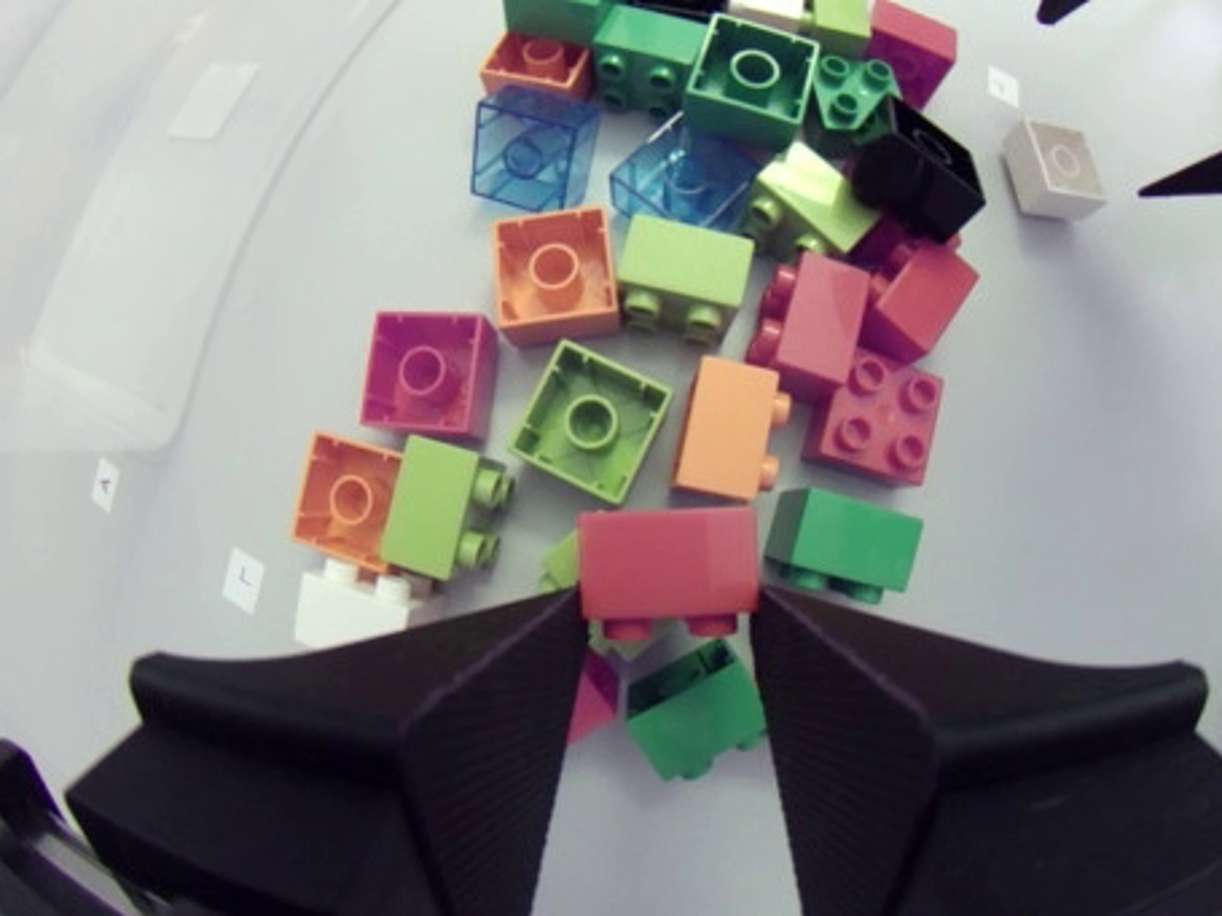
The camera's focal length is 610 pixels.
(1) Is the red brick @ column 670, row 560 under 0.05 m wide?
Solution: Yes
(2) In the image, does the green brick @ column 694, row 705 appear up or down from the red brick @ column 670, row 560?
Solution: down
